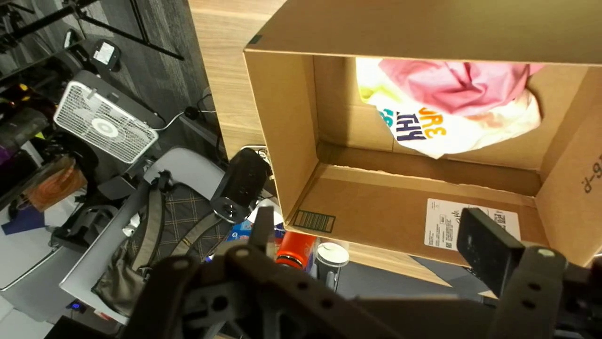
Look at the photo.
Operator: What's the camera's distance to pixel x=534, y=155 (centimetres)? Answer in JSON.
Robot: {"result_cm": 67.2}
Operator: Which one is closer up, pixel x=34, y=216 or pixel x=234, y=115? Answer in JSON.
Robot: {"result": "pixel x=234, y=115"}
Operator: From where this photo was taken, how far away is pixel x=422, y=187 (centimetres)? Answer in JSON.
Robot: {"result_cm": 67.9}
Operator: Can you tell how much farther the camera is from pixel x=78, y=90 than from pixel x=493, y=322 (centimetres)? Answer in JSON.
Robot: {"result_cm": 192.0}
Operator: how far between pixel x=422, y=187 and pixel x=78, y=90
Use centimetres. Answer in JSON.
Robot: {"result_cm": 208.4}
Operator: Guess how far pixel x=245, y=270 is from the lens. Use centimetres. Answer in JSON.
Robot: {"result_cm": 10.5}
